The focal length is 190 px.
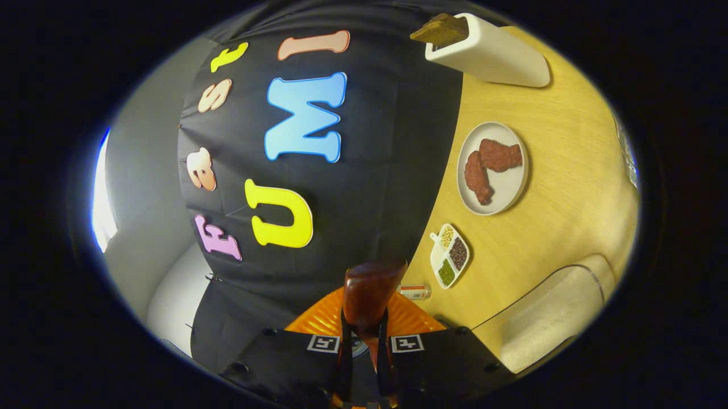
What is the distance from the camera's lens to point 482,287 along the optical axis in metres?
0.293

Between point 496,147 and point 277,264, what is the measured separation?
0.902 metres

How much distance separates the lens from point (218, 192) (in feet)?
1.959

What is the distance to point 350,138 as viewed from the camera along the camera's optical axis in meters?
0.518

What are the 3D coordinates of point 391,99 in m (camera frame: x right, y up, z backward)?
(0.076, 0.376, -0.456)

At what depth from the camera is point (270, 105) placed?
0.468 m

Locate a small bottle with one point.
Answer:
(414, 291)

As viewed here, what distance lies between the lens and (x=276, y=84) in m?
0.430

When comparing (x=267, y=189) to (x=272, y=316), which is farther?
(x=272, y=316)

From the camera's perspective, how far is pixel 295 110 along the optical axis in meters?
0.477

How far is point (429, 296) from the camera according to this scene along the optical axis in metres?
0.503

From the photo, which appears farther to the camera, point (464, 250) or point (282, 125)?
point (282, 125)

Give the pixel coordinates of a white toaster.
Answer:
(492, 54)

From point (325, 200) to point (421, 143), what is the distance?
377mm

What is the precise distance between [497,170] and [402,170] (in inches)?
12.54

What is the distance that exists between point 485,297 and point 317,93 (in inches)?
29.93

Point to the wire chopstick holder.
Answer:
(627, 152)

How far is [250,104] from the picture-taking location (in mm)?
462

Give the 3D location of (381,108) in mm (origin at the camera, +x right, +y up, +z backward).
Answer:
(48, 341, -472)

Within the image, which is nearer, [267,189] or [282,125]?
[282,125]
